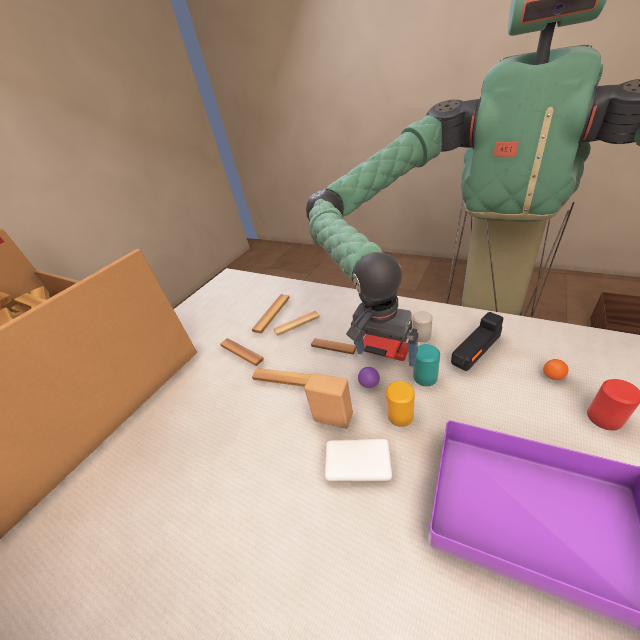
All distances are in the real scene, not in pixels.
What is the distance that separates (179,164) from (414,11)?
72.07 inches

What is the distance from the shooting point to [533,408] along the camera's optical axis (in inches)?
28.94

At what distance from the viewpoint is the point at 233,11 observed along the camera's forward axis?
225.8 centimetres

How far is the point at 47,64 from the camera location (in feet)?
5.71

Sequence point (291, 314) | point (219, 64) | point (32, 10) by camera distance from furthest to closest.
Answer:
1. point (219, 64)
2. point (32, 10)
3. point (291, 314)

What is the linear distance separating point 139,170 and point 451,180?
2166 mm

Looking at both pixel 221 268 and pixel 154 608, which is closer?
pixel 154 608

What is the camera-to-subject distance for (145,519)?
68.1 centimetres

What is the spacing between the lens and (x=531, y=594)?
1.641ft

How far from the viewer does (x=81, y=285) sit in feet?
2.42

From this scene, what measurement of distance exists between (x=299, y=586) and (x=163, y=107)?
112.45 inches

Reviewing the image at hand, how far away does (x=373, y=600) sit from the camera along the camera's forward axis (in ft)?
1.72

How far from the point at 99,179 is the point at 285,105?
4.670 ft

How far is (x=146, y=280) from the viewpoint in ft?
2.86

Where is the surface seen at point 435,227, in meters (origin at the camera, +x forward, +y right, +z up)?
(2.517, 0.893, 0.715)

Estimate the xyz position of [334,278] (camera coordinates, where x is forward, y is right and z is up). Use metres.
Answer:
(2.657, 0.118, 0.339)

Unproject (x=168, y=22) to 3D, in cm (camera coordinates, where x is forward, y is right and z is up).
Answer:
(223.8, -104.1, 204.5)

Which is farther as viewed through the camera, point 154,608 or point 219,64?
point 219,64

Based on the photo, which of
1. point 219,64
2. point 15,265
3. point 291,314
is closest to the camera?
point 291,314

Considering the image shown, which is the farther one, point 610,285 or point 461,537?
point 610,285

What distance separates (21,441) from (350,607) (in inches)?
29.00

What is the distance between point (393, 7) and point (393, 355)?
7.005 ft

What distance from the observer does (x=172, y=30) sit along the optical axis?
2.27m
